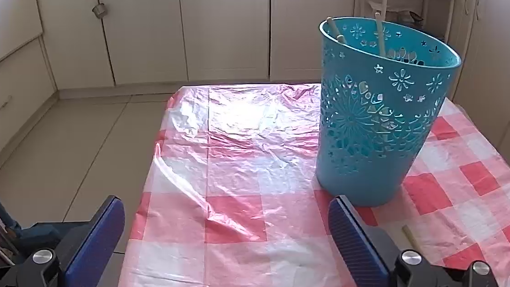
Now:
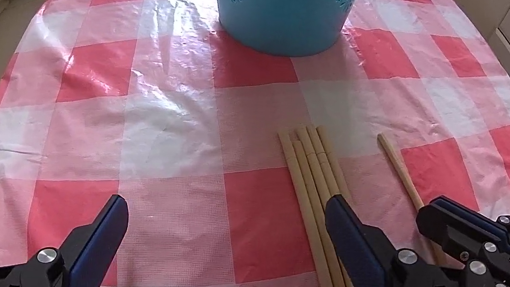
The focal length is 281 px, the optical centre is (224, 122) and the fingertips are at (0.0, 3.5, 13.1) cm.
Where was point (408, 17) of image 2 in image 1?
[443, 155]
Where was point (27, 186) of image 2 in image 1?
out of view
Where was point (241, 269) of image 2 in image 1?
out of view
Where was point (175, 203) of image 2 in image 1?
out of view
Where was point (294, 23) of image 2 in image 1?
[378, 187]
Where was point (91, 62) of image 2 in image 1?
[228, 212]
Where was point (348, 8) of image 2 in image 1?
[408, 169]
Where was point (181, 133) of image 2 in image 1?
[312, 267]
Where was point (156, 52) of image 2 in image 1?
[279, 208]
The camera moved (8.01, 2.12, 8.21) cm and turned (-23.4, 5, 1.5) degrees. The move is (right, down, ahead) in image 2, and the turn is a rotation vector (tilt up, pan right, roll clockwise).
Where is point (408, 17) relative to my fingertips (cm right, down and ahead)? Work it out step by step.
Same point in image 1: (443, 155)
Lens distortion: too large to triangulate
Depth by eye: about 22.9 cm
Right of the camera: about 19.0 cm
Down from the camera: about -10.9 cm
From the fingertips = (right, down, depth) - fingertips = (19.0, -10.9, 22.9) - (0.0, 3.5, 13.1) = (19.0, -14.4, 9.8) cm
Is that point where the fingertips would close? no
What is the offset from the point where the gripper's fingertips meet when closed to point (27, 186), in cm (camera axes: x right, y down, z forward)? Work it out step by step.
Same point in image 1: out of view, so can't triangulate
Depth by eye: about 13.3 cm
Right of the camera: about -11.7 cm
Down from the camera: about 3.8 cm
From the fingertips = (right, down, depth) - fingertips = (-11.7, 3.8, 13.3) - (0.0, 3.5, 13.1) = (-11.7, 0.3, 0.2) cm
Is that point where the fingertips would close? no
